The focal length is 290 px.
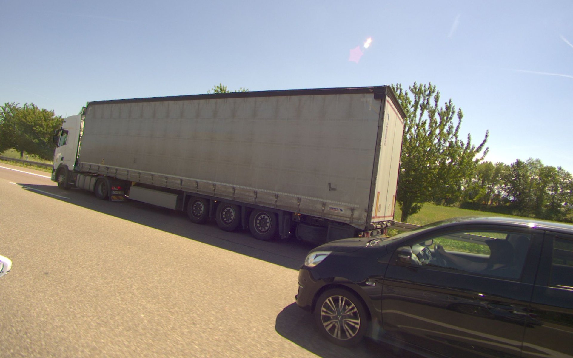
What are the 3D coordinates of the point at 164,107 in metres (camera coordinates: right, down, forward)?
(-4.43, -2.75, 10.57)

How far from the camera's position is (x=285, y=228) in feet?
25.8

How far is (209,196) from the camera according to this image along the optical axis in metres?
9.10

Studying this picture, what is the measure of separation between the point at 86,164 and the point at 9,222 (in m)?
7.78

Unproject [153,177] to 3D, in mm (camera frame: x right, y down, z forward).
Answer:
(-4837, -350, 10611)

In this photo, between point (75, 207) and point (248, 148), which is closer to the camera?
point (248, 148)

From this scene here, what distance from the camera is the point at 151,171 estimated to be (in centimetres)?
1077

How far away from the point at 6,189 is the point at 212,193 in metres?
9.39

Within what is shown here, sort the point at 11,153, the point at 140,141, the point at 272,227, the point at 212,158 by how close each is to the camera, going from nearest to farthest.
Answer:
the point at 272,227 < the point at 212,158 < the point at 140,141 < the point at 11,153

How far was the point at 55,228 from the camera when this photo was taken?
6.39 m

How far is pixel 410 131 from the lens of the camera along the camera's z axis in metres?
6.29

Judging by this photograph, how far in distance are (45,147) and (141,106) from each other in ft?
141

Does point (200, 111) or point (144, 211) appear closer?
point (200, 111)

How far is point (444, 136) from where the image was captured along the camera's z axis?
16.6 m

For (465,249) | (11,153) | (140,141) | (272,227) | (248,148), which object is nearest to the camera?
(465,249)

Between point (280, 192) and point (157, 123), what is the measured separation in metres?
5.87

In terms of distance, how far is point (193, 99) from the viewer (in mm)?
9814

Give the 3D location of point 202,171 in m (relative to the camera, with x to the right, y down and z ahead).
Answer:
(-2.71, -0.49, 9.35)

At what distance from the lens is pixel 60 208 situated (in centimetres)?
911

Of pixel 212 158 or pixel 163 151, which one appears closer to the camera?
pixel 212 158

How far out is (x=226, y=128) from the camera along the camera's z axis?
29.2ft

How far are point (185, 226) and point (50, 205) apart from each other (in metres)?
4.53

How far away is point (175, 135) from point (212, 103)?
75.0 inches
